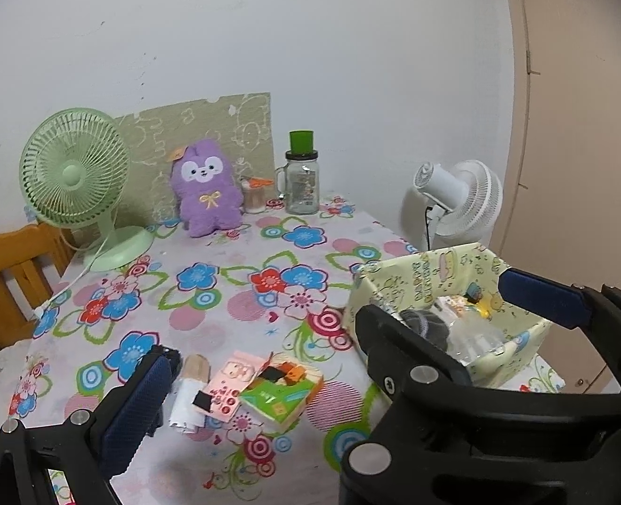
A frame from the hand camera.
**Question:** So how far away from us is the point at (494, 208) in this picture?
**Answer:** about 70.2 cm

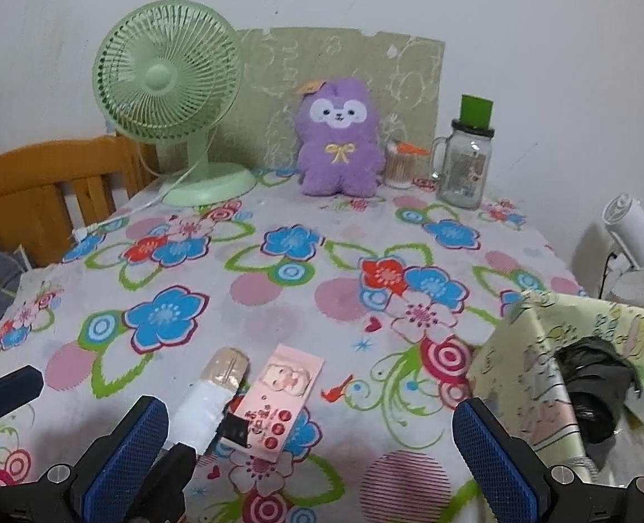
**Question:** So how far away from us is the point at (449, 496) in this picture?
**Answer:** about 16.6 cm

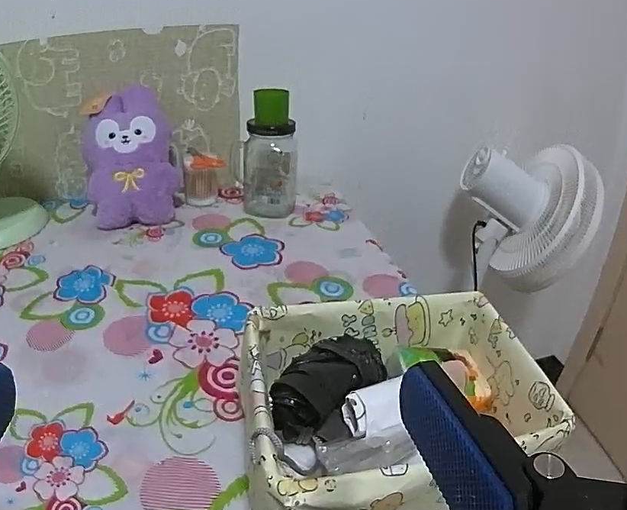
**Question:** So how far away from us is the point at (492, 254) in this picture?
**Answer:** about 86.4 cm

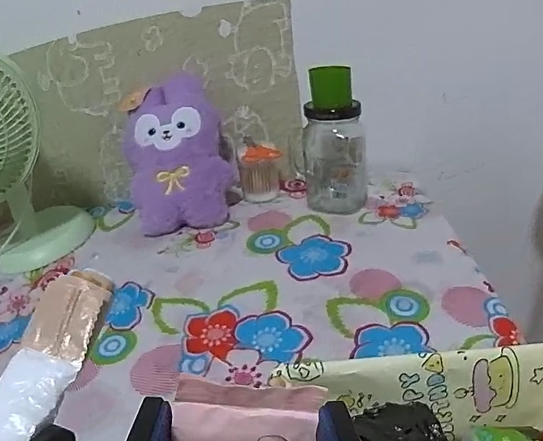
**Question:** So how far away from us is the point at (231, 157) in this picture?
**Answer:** about 69.4 cm

